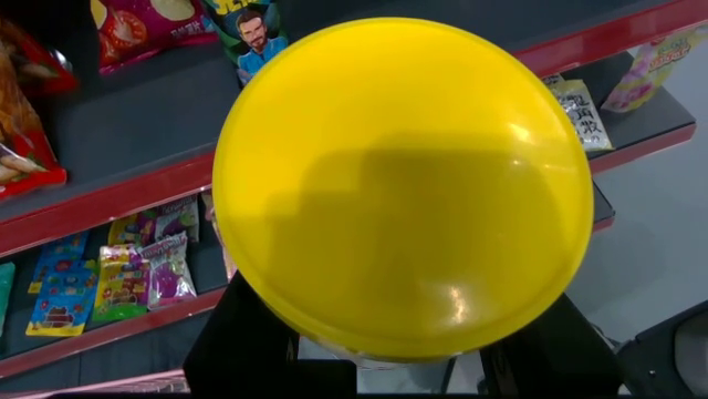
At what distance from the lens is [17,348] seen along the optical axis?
2.332 ft

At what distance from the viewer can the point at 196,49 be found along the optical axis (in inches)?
17.65

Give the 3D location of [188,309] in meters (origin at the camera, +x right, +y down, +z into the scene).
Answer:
(-0.357, 0.220, 0.748)

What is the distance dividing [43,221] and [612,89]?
1054 millimetres

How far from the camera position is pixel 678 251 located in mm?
1081

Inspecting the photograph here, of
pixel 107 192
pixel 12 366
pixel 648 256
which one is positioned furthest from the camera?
pixel 648 256

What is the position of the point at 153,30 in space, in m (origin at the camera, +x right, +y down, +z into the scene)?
(-0.246, -0.208, 0.424)

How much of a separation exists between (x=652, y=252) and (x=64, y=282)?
155.3 cm

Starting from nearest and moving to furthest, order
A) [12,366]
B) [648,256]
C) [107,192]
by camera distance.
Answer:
[107,192] → [12,366] → [648,256]

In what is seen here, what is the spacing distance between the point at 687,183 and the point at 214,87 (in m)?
1.41

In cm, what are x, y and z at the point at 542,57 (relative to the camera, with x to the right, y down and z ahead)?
(19.9, -16.0, 38.8)

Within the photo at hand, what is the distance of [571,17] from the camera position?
15.52 inches

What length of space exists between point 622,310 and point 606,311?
0.04m

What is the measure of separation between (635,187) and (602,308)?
0.41 meters

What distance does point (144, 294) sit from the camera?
73.4 centimetres

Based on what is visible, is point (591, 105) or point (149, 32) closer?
point (149, 32)

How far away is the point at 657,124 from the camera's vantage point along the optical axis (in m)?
0.81

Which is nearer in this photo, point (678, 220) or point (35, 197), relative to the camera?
point (35, 197)

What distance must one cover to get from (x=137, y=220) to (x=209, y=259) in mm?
215

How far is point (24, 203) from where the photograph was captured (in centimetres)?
36.9

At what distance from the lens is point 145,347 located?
101.3 cm

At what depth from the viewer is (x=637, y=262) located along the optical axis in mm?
1075

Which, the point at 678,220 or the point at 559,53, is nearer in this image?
the point at 559,53
